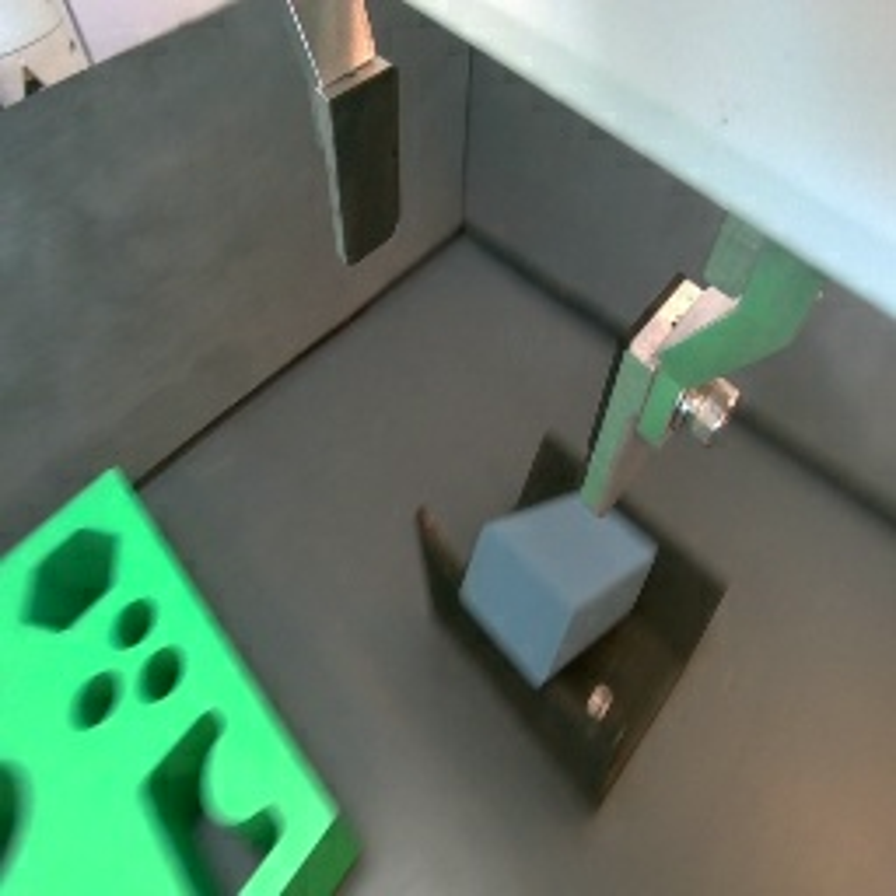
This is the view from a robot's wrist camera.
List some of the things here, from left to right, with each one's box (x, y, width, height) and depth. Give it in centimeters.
- green shape sorter board: [0, 472, 357, 424], 26.1 cm
- black metal bracket: [416, 438, 308, 367], 27.8 cm
- blue cube: [462, 494, 196, 192], 23.0 cm

